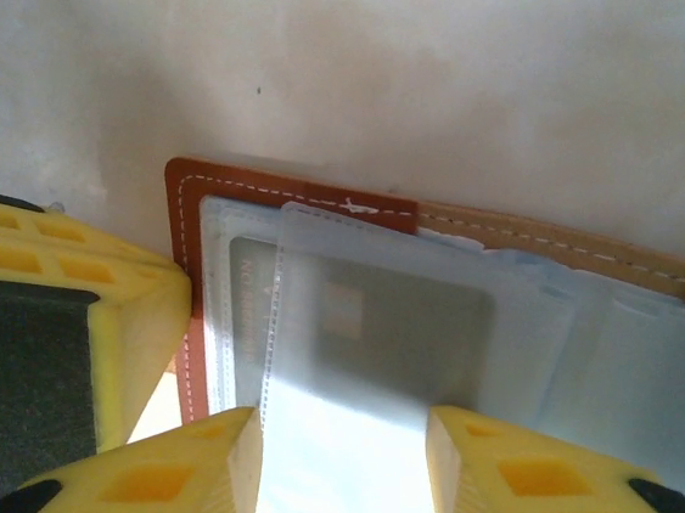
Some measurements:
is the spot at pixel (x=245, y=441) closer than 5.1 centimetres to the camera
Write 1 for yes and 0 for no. 0
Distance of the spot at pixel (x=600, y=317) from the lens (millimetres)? 77 millimetres
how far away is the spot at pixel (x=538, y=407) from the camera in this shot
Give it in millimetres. 85 millimetres
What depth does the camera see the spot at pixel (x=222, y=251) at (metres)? 0.10 metres
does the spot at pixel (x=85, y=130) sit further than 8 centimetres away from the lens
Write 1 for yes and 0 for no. 1
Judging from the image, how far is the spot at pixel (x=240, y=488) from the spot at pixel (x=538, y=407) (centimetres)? 5 centimetres
